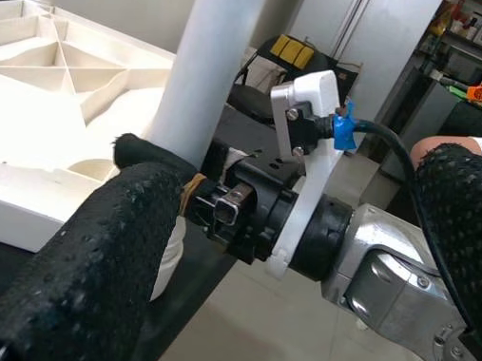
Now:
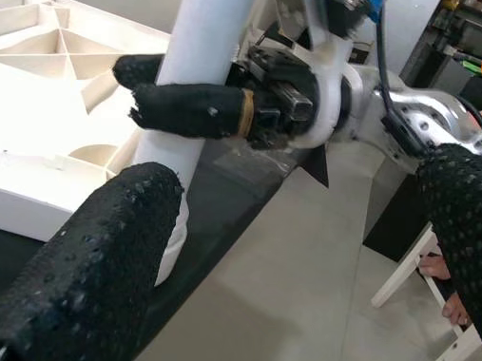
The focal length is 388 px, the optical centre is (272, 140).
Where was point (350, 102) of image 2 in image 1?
moved
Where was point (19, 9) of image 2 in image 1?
[18, 20]
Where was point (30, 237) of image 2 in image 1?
[27, 250]
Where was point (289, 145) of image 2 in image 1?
moved
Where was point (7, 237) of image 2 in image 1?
[3, 250]
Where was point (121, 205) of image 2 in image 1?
on the gripper
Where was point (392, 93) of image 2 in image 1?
moved
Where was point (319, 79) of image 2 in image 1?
moved
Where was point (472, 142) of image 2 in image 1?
hidden
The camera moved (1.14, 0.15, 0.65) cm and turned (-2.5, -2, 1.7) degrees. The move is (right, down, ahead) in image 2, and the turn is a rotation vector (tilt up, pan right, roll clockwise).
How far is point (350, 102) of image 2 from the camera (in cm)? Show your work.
In image 1: it moved, so can't triangulate
Estimated depth ≈ 26.8 cm
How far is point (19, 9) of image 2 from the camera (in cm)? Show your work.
In image 1: (18, 20)
Lens distortion: small
With the camera's turn undone = (18, 20) rotated by (2.5, 2, -1.7) degrees = (30, 11)
Shift in x = 30 − 19 = 11 px
Pixels from centre = 30 − 272 = -242 px
Depth = (focal length × move right − pixels from centre × move ahead) / shift = (388 × 1.14 − (-242) × 0.65) / 11 = (442.32 − (-157.3)) / 11 = 599.62 / 11 = 54.5 cm
